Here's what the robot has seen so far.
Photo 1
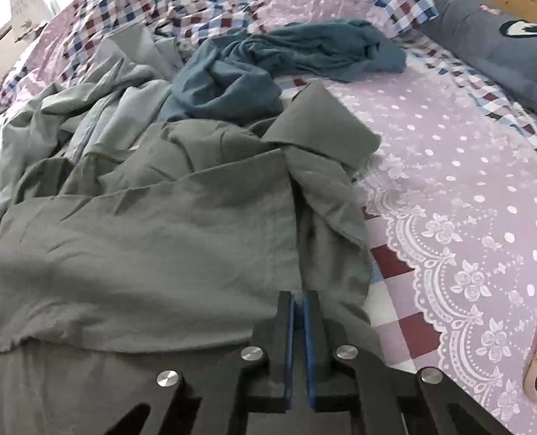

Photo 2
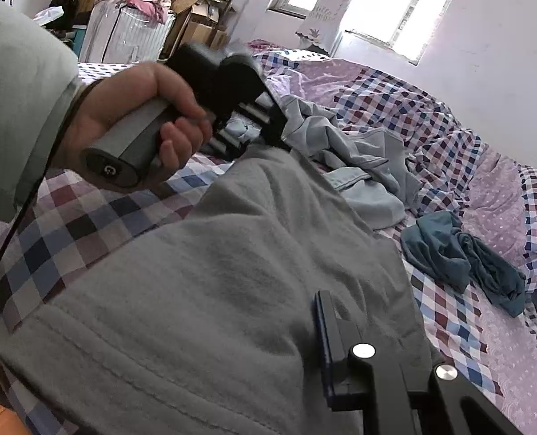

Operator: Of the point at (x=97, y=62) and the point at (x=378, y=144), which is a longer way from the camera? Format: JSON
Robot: {"result": "point at (x=97, y=62)"}
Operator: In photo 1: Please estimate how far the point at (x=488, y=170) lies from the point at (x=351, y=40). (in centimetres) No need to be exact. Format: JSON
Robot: {"result_cm": 24}
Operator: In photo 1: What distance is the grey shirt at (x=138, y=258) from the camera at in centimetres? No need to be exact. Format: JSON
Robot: {"result_cm": 18}
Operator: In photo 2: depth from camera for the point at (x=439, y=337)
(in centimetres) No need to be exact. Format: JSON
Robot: {"result_cm": 25}
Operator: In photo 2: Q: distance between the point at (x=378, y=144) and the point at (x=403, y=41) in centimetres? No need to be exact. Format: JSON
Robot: {"result_cm": 100}
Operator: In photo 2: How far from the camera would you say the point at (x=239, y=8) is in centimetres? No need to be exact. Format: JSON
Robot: {"result_cm": 136}
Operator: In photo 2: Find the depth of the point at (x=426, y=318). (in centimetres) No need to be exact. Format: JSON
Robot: {"result_cm": 28}
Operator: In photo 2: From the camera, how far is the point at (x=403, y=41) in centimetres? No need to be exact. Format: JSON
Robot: {"result_cm": 112}
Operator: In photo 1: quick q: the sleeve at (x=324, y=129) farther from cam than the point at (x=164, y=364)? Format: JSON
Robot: {"result": true}
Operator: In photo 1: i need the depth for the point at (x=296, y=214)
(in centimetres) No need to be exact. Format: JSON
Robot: {"result_cm": 18}
